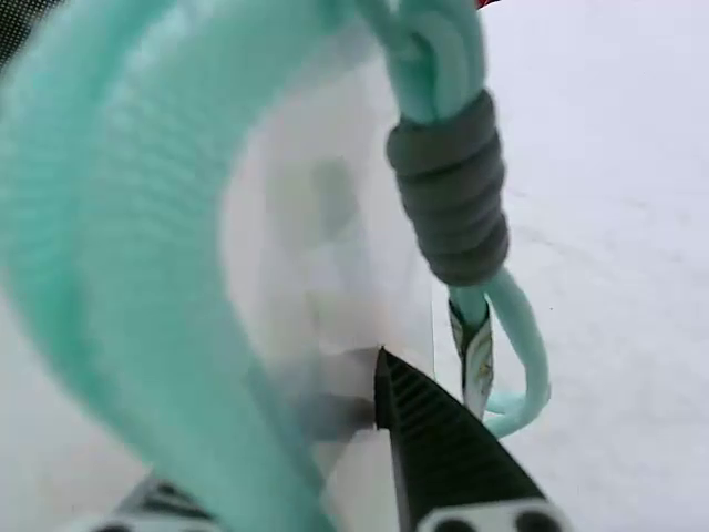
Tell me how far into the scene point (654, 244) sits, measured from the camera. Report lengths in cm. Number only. 26.3
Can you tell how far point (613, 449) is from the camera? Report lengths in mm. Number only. 201
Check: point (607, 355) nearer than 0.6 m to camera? yes
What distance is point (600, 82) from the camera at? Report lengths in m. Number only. 0.367
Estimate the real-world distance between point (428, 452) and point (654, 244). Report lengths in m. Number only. 0.217
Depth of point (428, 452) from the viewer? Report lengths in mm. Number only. 106
